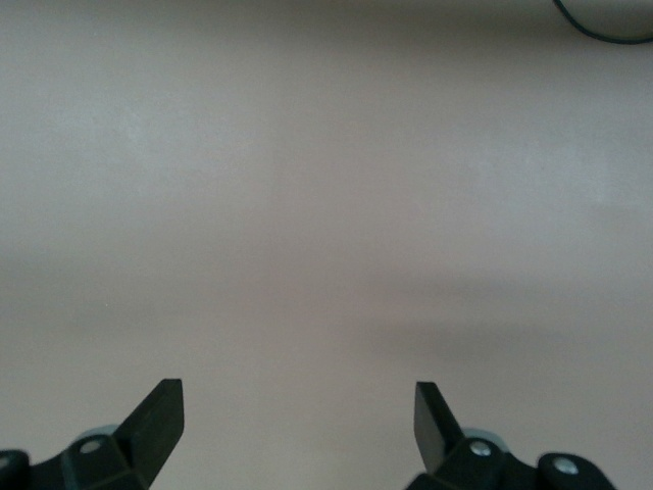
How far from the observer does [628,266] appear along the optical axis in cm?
58.2

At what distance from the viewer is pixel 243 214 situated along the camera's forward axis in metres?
0.555

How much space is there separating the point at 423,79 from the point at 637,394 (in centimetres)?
58.1

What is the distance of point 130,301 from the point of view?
1.851 feet

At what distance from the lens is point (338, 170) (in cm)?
55.1

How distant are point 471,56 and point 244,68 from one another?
31.0 centimetres

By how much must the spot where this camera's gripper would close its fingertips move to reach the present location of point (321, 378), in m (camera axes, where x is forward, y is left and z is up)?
(0.427, 0.000, -0.137)

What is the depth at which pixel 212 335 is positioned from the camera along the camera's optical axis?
1.888ft

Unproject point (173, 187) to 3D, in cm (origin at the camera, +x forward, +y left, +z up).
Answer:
(54.6, 21.5, 8.2)

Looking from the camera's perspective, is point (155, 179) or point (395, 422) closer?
point (155, 179)

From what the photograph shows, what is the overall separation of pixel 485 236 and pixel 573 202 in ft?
0.453

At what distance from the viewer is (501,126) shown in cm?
55.0

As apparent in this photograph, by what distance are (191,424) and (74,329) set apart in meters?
0.219

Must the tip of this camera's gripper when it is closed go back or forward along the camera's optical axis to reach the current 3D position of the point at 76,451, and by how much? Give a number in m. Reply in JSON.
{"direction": "back", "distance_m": 0.062}

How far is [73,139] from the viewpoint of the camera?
53.2cm

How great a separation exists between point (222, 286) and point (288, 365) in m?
0.152

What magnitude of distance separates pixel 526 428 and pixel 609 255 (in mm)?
292

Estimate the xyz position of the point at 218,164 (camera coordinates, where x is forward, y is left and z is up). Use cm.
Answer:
(54.4, 15.2, 11.3)

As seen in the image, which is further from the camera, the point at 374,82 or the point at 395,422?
the point at 395,422

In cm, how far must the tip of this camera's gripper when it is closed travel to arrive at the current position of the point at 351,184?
41.9

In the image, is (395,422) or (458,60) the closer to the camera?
(458,60)

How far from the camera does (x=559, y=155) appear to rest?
558 millimetres

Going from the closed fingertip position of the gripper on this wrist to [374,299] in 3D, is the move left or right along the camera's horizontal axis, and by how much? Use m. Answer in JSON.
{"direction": "right", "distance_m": 0.078}

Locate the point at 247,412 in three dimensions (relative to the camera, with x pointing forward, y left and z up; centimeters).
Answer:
(59.3, 12.3, -25.1)

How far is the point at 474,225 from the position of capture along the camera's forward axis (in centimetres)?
56.8
